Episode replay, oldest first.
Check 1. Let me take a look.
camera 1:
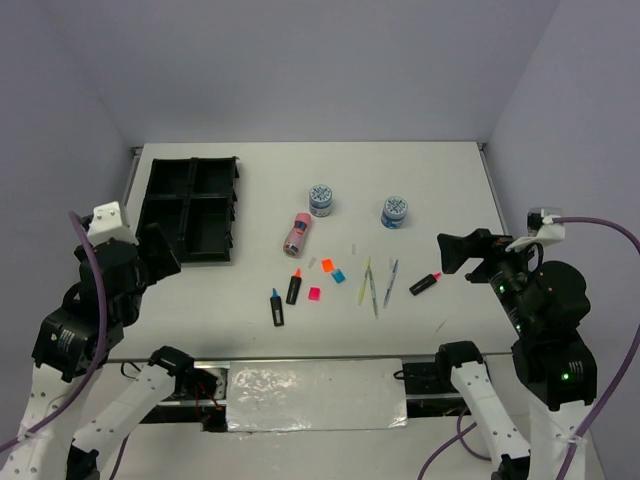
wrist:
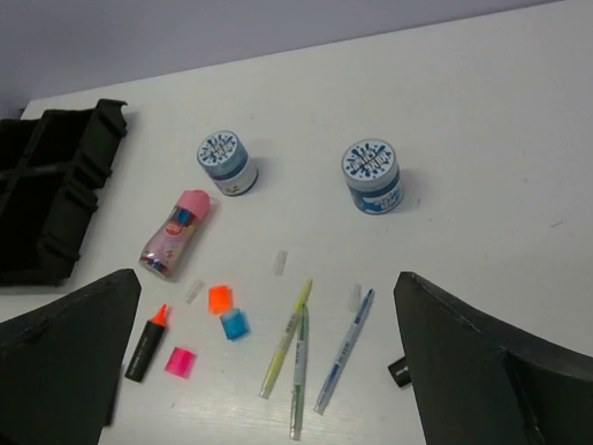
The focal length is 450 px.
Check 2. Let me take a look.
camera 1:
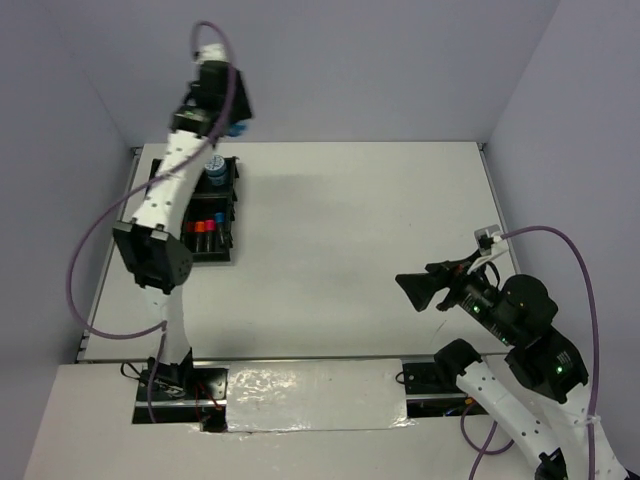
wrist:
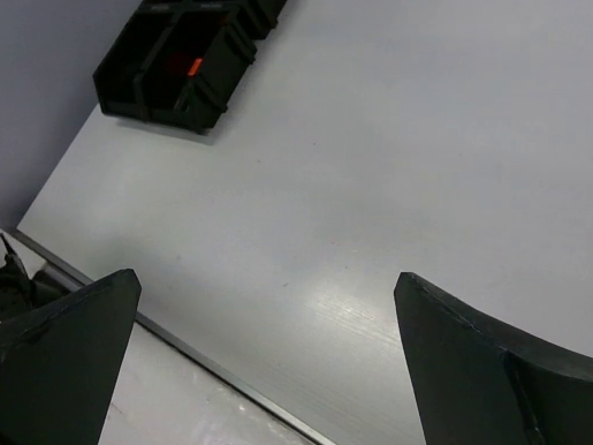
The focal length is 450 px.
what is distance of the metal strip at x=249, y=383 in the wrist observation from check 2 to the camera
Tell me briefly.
Its depth is about 45.8 centimetres.
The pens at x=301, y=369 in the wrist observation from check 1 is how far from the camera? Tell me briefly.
The camera is 49.1 centimetres from the pens at x=301, y=369 in the wrist observation from check 1.
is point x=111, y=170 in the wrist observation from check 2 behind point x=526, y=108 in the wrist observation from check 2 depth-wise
Yes
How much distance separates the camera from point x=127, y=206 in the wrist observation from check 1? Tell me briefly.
It's about 71.1 centimetres away.
